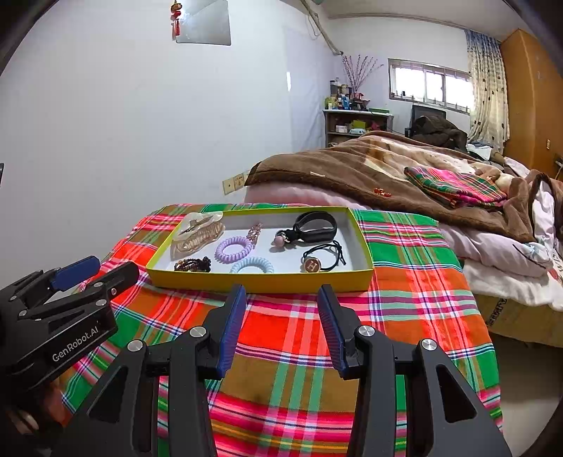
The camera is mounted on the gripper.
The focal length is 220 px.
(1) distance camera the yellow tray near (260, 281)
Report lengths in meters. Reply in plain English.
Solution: Maybe 0.228 meters.
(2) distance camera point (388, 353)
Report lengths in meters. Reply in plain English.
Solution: Maybe 0.062 meters.
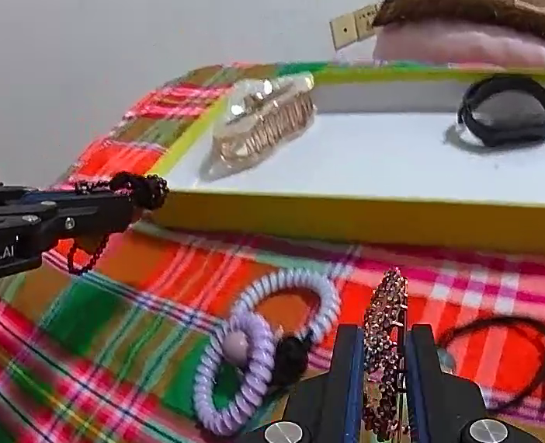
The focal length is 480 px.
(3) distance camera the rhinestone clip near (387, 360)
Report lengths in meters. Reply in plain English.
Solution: Maybe 0.121 meters.
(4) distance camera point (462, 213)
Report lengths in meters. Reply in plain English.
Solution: Maybe 0.211 meters.
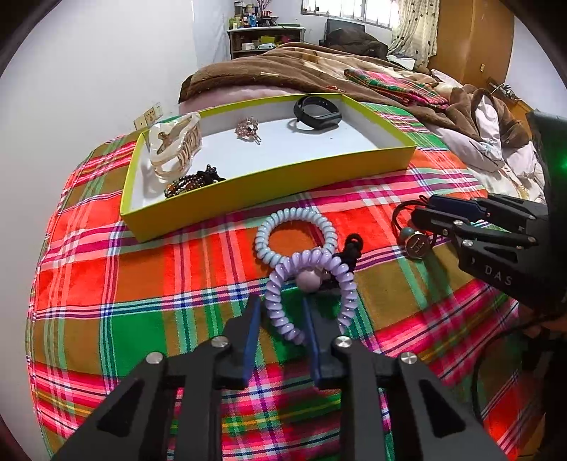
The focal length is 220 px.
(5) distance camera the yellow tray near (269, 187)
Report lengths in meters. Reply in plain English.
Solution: Maybe 0.157 meters.
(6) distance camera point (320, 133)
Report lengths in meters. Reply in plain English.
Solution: Maybe 0.234 meters.
